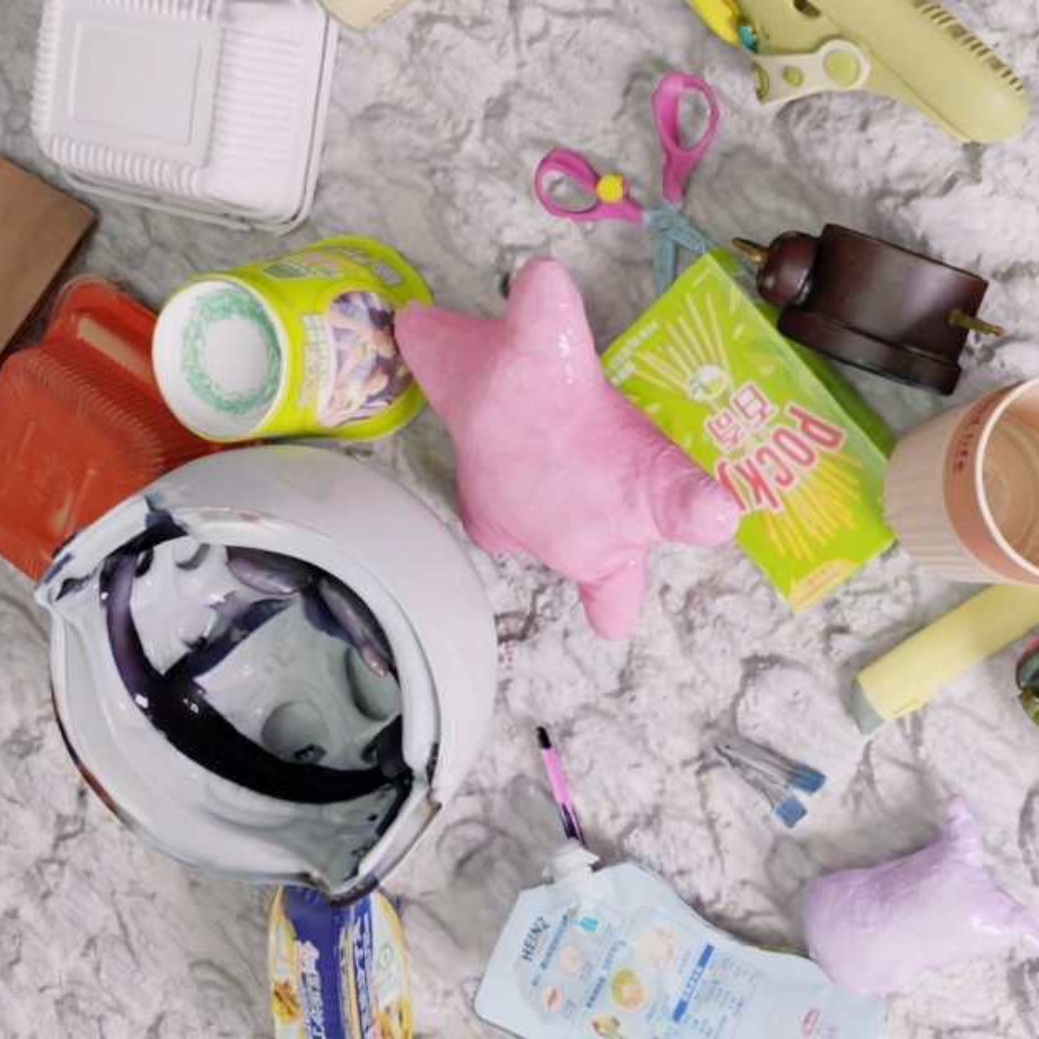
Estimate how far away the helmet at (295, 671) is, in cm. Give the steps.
Edges: (50, 671), (497, 671)
Real size ≈ 22.7 cm
Size in the image = 497 - 50 = 447 px
Focal length ≈ 1530 px
Distance from the camera = focal length · real size / size in the image = 1530 · 22.7 / 447 = 77.7 cm
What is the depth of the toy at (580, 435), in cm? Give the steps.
Edges: (404, 306), (636, 621)
Real size ≈ 18.8 cm
Size in the image = √((636 - 404)² + (621 - 306)²) = 391 px
Distance from the camera = focal length · real size / size in the image = 1530 · 18.8 / 391 = 73.6 cm
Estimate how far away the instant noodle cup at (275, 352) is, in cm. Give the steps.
Edges: (167, 302), (432, 302)
Real size ≈ 13.4 cm
Size in the image = 432 - 167 = 265 px
Distance from the camera = focal length · real size / size in the image = 1530 · 13.4 / 265 = 77.4 cm
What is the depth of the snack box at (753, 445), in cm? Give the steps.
Edges: (654, 300), (874, 557)
Real size ≈ 15.9 cm
Size in the image = √((874 - 654)² + (557 - 300)²) = 338 px
Distance from the camera = focal length · real size / size in the image = 1530 · 15.9 / 338 = 72.0 cm
